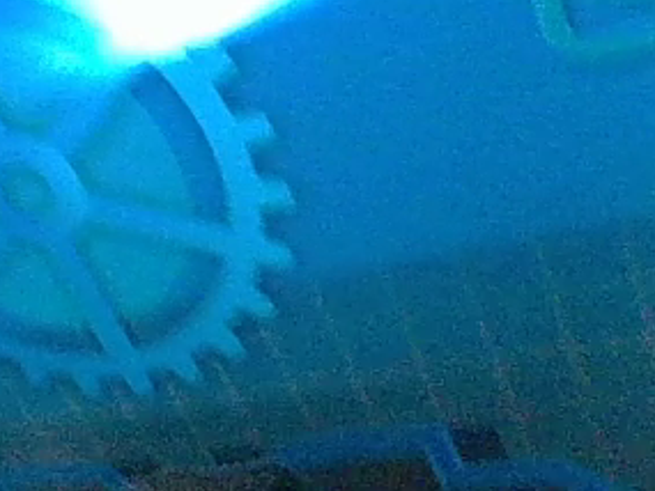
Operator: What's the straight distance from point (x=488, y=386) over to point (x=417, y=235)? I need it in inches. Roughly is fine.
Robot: 4 inches
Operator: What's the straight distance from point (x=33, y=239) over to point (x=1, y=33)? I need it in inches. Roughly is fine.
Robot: 5 inches
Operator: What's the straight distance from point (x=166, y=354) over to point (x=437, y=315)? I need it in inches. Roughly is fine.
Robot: 6 inches
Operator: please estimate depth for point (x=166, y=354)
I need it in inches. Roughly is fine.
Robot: 20 inches
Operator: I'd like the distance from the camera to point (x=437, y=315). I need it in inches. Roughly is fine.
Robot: 18 inches
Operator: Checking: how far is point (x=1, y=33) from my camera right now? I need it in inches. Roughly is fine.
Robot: 16 inches
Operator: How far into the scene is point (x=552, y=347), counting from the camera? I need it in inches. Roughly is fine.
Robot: 18 inches
